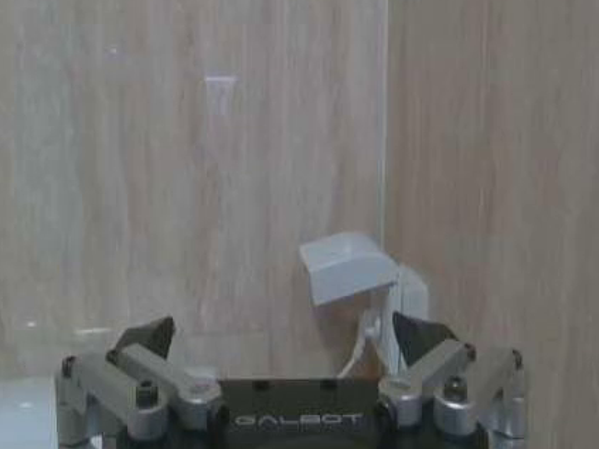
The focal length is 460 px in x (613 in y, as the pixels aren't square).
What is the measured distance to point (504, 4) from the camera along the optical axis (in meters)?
0.446

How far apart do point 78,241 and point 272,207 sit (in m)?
0.289

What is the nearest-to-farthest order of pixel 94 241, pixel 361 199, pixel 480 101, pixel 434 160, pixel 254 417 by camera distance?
pixel 254 417 → pixel 480 101 → pixel 434 160 → pixel 94 241 → pixel 361 199

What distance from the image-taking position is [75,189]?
2.113 ft

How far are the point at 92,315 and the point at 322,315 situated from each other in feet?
1.145

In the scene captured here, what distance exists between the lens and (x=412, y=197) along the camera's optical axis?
64.2cm

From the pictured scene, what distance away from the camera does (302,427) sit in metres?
0.135

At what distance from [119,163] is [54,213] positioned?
4.23 inches

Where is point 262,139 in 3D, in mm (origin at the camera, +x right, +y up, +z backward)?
(-57, 98, -691)

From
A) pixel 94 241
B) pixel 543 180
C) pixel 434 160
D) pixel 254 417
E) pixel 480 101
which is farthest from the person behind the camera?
pixel 94 241

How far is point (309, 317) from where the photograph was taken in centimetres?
73.7

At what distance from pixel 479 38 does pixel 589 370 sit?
25.9cm

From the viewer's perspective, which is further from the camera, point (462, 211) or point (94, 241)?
point (94, 241)

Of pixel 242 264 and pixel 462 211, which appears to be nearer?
pixel 462 211

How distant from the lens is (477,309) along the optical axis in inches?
19.81

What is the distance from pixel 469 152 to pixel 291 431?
1.420ft

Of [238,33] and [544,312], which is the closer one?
[544,312]

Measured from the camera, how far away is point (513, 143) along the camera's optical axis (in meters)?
0.441

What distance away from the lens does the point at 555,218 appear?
393 mm

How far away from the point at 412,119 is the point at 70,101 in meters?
0.482

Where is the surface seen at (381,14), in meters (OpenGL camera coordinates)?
(0.124, 0.242, -0.701)

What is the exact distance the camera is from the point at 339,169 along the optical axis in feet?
2.359

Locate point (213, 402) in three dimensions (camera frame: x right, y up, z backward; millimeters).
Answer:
(-25, -39, -135)
